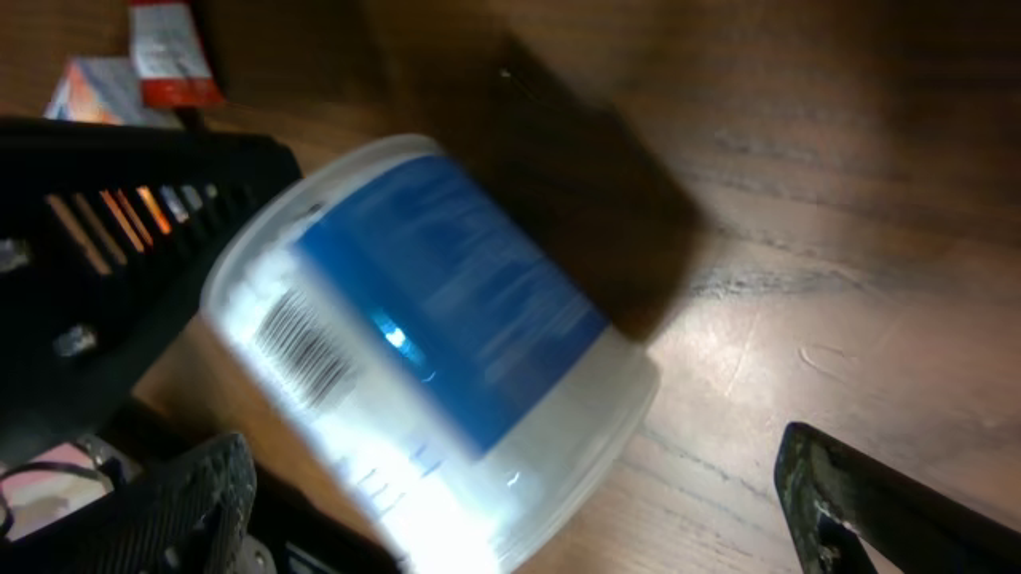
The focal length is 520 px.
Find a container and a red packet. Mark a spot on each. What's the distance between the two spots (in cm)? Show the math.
Container: pixel (452, 375), depth ≈ 10.4 cm
Red packet: pixel (168, 56), depth ≈ 18.9 cm
Offset in the image plane ≈ 15.3 cm
Depth offset = 18.9 − 10.4 = 8.5 cm
Distance = √(offset in the image plane² + depth offset²) = √(15.3² + 8.5²) = 17.5 cm
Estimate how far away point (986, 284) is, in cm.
10.7
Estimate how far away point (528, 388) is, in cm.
10.7
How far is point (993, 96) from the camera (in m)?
0.096
